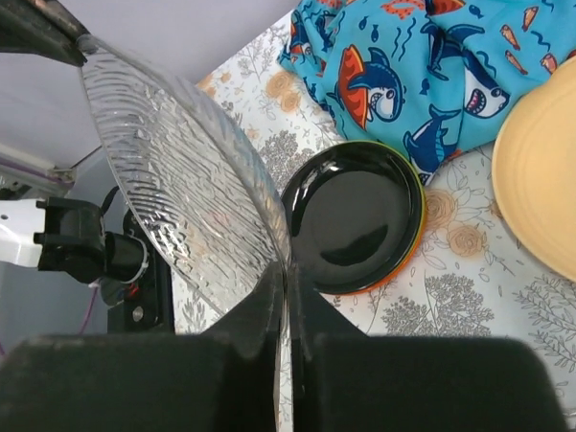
**Question:** distance camera pixel column 293, row 27
[inches] Leave out the unit.
**Answer:** 17

**Question:** Say the depth of pixel column 377, row 44. [inches] Leave out the unit.
**Answer:** 14

**Question:** What's the distance to pixel column 114, row 104 from the camera position? [inches] Leave out the unit.
**Answer:** 6

**Question:** Pixel column 351, row 101 vs pixel column 45, row 318, which is nearer the lens?
**Answer:** pixel column 351, row 101

